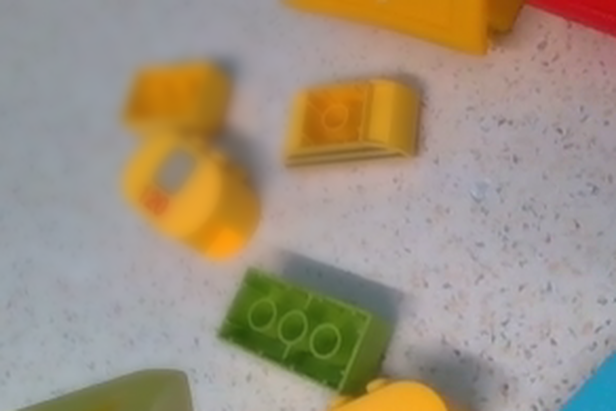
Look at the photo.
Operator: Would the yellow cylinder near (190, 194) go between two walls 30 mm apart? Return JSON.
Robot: {"value": false}
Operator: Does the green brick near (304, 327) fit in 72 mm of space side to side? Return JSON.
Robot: {"value": true}
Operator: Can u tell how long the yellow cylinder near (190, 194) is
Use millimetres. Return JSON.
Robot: {"value_mm": 68}
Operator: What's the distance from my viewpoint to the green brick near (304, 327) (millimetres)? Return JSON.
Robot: {"value_mm": 318}
